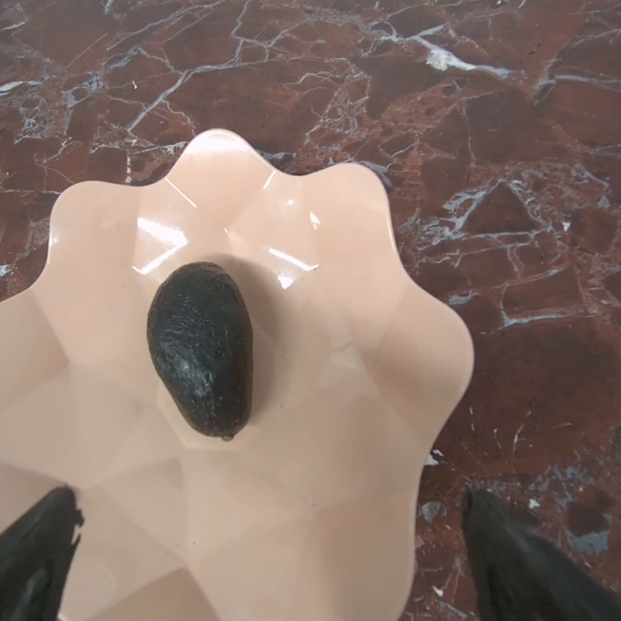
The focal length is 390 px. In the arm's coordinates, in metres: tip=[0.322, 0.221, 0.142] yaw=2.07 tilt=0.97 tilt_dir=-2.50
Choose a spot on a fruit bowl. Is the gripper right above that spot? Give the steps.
Fruit bowl: pixel (260, 528)
Going straight down, the gripper lands at: (304, 504)
Gap right in the picture ~ -0.021 m
Gap up in the picture ~ -0.009 m
Picture right, in the arm's axes = (cos(yaw), sin(yaw)) = (cos(2.07), sin(2.07)) = (-0.479, 0.878)
Picture up, in the arm's axes = (-sin(yaw), cos(yaw)) = (-0.878, -0.479)
Move = gap right * picture right + gap up * picture up = -0.021 * (-0.479, 0.878) + (-0.009) * (-0.878, -0.479) = (0.018, -0.014) m
Goal = tip + move = (0.322, 0.221) + (0.018, -0.014) = (0.340, 0.207) m
Distance to move = sqrt(0.018**2 + (-0.014)**2) = 0.023 m
Lined up (within 0.02 m)? 0.023 >= 0.02, so no
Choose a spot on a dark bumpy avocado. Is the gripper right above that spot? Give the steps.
Dark bumpy avocado: pixel (199, 321)
Going straight down, the gripper lands at: (304, 504)
Gap right in the picture ~ -0.046 m
Gap up in the picture ~ 0.079 m
Picture right, in the arm's axes = (cos(yaw), sin(yaw)) = (cos(2.07), sin(2.07)) = (-0.479, 0.878)
Picture up, in the arm's axes = (-sin(yaw), cos(yaw)) = (-0.878, -0.479)
Move = gap right * picture right + gap up * picture up = -0.046 * (-0.479, 0.878) + 0.079 * (-0.878, -0.479) = (-0.047, -0.078) m
Goal = tip + move = (0.322, 0.221) + (-0.047, -0.078) = (0.275, 0.143) m
Distance to move = sqrt((-0.047)**2 + (-0.078)**2) = 0.091 m
Lined up (within 0.02 m)? 0.091 >= 0.02, so no
